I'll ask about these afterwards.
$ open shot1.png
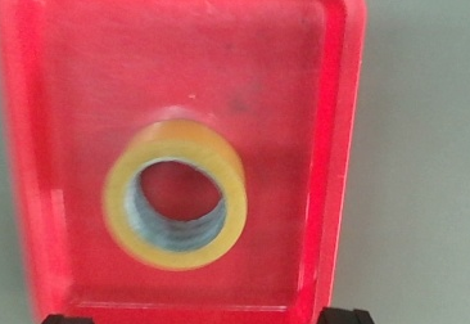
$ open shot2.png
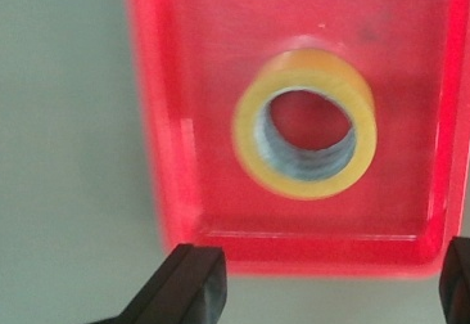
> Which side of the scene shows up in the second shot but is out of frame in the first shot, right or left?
left
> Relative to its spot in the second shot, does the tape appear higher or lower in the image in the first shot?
lower
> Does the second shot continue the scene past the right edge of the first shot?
no
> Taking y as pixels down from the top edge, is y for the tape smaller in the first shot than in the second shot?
no
